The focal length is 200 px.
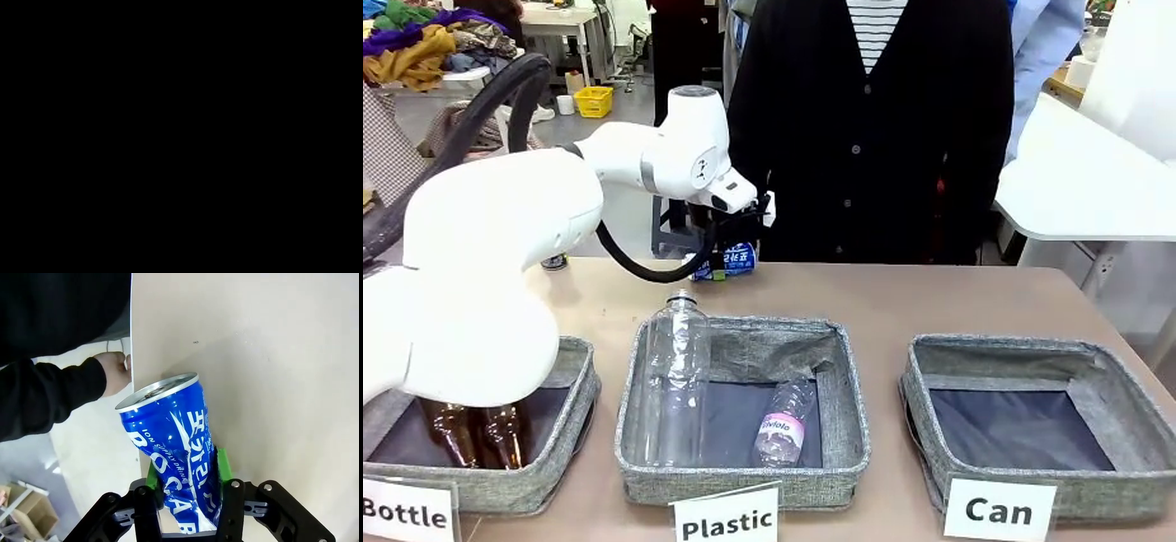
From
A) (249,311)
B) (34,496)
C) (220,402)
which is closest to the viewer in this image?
(249,311)

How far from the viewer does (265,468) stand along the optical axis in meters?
0.155

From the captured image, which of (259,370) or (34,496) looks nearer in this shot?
(259,370)

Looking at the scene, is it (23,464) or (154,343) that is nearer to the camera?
(154,343)

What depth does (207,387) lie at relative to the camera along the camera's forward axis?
140 mm

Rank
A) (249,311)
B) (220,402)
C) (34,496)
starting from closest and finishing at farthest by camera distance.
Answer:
(249,311) < (220,402) < (34,496)

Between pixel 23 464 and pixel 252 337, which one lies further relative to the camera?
pixel 23 464

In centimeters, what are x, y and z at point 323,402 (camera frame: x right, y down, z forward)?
(11.1, -0.7, 12.9)

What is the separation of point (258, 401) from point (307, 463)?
0.249 ft

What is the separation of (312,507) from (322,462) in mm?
60

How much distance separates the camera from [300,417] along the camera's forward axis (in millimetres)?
137

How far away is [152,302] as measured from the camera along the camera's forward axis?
0.125 metres

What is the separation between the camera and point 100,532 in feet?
0.262

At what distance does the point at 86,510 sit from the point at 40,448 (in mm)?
668

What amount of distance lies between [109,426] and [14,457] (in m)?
1.323

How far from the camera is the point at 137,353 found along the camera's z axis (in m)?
0.139

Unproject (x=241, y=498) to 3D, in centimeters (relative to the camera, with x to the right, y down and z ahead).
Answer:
(3.0, 4.3, 8.9)

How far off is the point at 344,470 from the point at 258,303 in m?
0.171

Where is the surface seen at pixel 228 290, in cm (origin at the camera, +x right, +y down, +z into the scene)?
(3.2, -7.9, 11.6)

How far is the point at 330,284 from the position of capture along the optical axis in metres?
0.099

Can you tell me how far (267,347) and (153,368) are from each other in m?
0.080

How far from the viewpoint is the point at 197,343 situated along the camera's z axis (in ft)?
0.430

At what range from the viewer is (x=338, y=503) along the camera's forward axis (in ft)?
0.517
